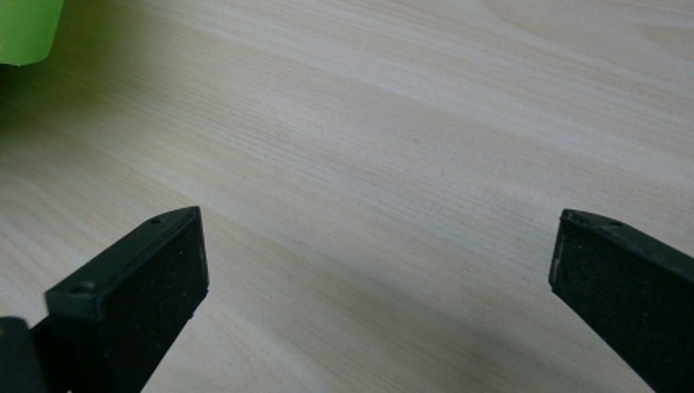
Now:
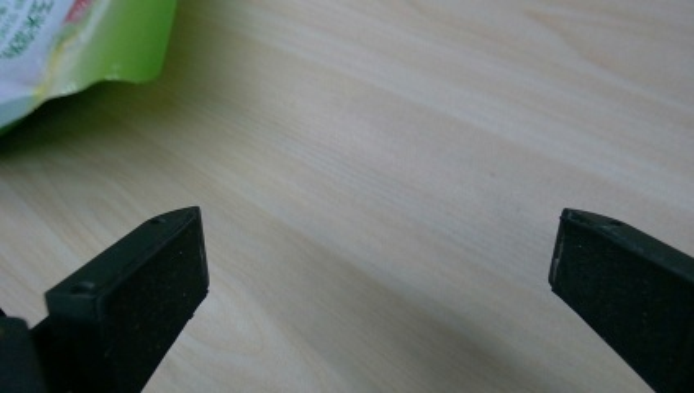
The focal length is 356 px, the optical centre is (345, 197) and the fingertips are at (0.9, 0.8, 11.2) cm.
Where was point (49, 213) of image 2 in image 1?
out of view
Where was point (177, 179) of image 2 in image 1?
[100, 174]
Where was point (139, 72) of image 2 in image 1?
[25, 54]
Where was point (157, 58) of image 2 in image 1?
[47, 38]
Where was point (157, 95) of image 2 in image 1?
[69, 85]
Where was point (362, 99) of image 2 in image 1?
[291, 77]
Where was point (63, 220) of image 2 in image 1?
out of view
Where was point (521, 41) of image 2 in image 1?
[443, 8]
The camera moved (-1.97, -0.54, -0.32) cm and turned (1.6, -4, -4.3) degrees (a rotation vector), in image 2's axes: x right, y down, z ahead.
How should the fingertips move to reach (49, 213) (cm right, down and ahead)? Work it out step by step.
Match in image 1: out of view, so can't triangulate
Estimated depth ≈ 19.2 cm
Right of the camera = (x - centre x) * depth / focal length = (49 - 345) * 19.2 / 356 = -16.0 cm
Down from the camera = (y - centre y) * depth / focal length = (213 - 197) * 19.2 / 356 = 0.9 cm
Offset = (right, down, depth) - fingertips = (-16.0, 0.9, 19.2) - (0.9, 0.8, 11.2) = (-16.9, 0.1, 8.0) cm
Is that point where the fingertips would close? no
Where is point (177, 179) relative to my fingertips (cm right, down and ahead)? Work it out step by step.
Match in image 1: (100, 174)
Lens distortion: small
Corrected for the turn = (100, 174) rotated by (-1.6, 4, 4.3) degrees = (137, 168)
Parallax in x = 137 - 177 = -40 px
Pixels from centre = 137 - 345 = -208 px
Depth = (focal length * move right - pixels from centre * move ahead) / parallax = (356 * (-1.97) - (-208) * (-0.32)) / (-40) = (-701.32 - 66.56) / (-40) = -767.88 / (-40) = 19.2 cm
Right of the camera = (x - centre x) * depth / focal length = (177 - 345) * 19.2 / 356 = -9.1 cm
Down from the camera = (y - centre y) * depth / focal length = (179 - 197) * 19.2 / 356 = -1.0 cm
Offset = (right, down, depth) - fingertips = (-9.1, -1.0, 19.2) - (0.9, 0.8, 11.2) = (-10.0, -1.8, 8.0) cm
Is that point where the fingertips would close? no
